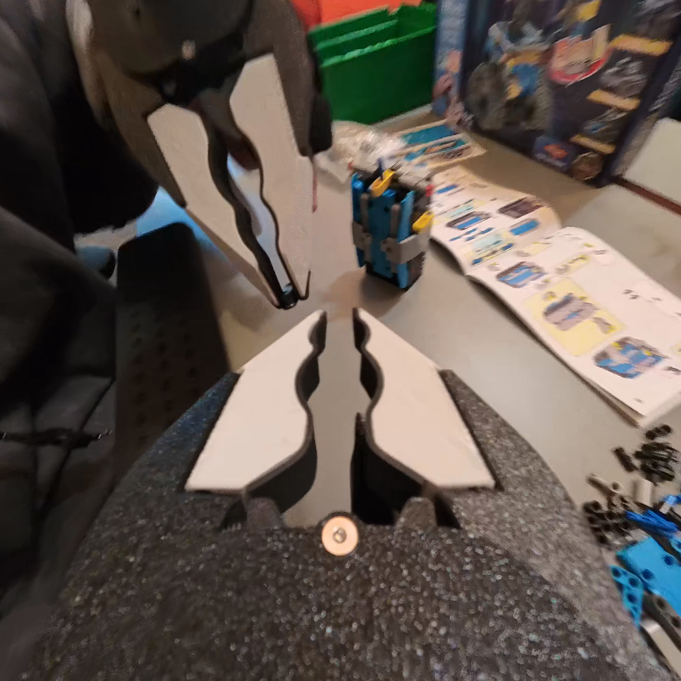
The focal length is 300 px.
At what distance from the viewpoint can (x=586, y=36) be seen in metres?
0.304

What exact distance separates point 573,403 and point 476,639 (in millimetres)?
251

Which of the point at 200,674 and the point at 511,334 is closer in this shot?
the point at 200,674

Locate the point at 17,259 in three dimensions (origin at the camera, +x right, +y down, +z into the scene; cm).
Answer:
(-28.5, -7.1, 27.1)

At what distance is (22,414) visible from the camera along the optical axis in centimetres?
27.6

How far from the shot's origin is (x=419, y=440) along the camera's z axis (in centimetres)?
7.2

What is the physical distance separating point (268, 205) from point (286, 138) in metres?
0.029

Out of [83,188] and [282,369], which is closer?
[282,369]

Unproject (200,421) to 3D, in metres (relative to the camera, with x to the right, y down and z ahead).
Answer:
(-0.036, 0.021, 0.078)

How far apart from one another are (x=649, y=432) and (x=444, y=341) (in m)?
0.154

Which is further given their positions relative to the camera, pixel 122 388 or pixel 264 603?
pixel 122 388

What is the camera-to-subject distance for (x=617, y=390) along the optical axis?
0.225 m

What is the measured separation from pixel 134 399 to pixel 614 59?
553 mm

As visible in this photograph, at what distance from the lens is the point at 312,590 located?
4.5cm

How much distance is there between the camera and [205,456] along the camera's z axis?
70 millimetres

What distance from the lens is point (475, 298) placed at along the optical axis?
300 mm

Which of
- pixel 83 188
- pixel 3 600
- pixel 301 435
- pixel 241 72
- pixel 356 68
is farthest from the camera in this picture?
pixel 356 68

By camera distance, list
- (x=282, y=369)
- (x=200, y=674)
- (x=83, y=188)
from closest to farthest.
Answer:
(x=200, y=674), (x=282, y=369), (x=83, y=188)

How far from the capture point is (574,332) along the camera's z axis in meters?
0.259

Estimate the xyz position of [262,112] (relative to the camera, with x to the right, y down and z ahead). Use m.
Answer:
(-0.034, -0.100, 0.134)

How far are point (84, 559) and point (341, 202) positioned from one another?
1.447 ft

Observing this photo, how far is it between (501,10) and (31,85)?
0.491 metres

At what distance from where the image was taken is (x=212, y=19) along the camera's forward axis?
0.125 m
